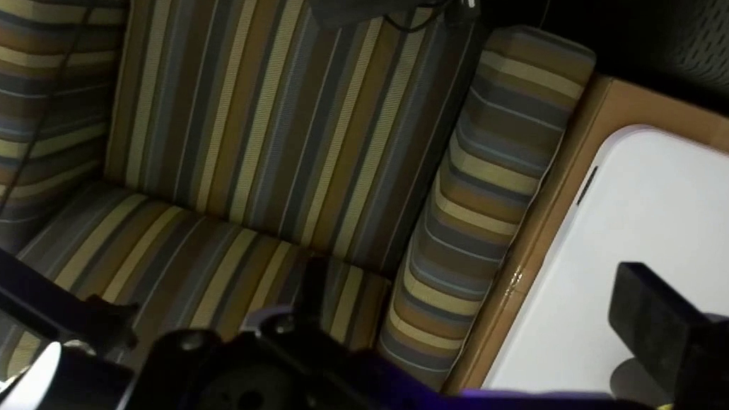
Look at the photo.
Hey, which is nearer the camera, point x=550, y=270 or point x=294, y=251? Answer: point x=550, y=270
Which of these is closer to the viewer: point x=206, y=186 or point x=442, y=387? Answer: point x=442, y=387
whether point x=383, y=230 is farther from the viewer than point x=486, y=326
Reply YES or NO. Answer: YES.
